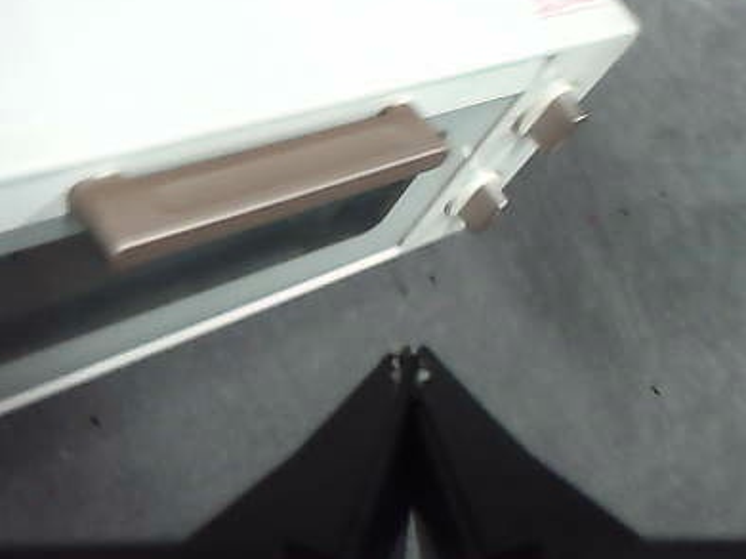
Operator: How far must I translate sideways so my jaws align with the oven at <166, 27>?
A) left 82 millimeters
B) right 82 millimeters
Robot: A) left 82 millimeters
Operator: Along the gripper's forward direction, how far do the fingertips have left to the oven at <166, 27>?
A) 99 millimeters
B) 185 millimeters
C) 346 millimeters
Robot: B) 185 millimeters
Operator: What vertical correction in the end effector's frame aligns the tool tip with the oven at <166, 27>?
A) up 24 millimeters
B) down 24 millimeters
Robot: A) up 24 millimeters
